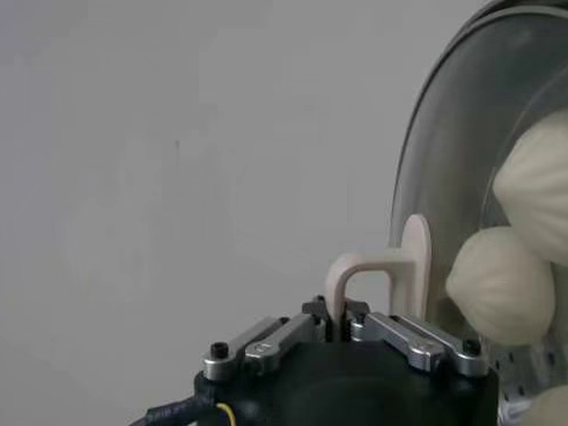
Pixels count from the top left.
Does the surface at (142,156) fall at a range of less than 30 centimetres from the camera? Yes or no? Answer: No
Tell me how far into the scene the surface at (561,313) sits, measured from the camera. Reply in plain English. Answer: The camera is 20.8 centimetres from the surface at (561,313).
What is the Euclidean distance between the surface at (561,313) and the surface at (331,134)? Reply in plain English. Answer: I get 33.2 centimetres.
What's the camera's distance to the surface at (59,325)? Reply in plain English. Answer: It's about 54.1 centimetres away.
